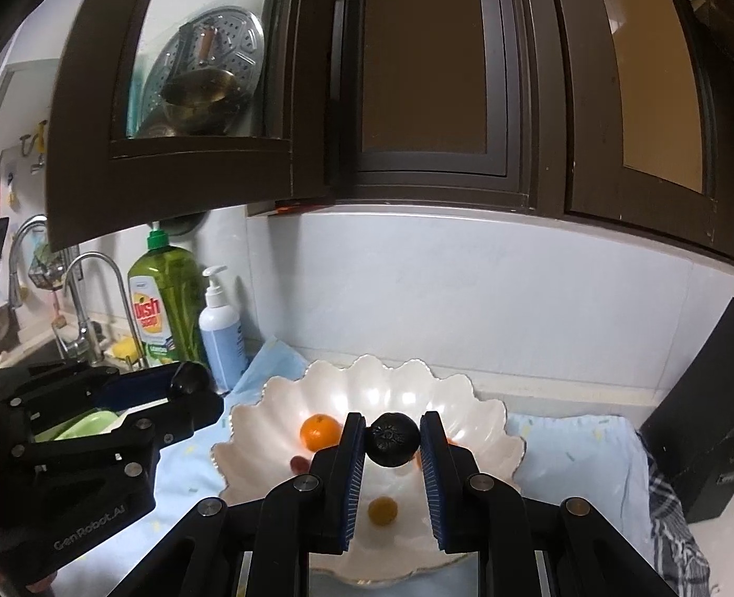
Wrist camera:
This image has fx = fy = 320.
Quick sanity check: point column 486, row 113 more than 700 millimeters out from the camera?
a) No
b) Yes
a)
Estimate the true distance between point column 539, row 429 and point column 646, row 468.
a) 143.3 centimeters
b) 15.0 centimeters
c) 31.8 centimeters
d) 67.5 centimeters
b)
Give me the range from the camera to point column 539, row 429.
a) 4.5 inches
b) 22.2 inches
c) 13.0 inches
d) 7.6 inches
c)
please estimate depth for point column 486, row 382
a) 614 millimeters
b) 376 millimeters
b)
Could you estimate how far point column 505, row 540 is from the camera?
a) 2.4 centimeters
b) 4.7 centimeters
b)
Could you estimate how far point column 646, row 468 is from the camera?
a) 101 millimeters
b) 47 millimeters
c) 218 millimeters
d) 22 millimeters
c)
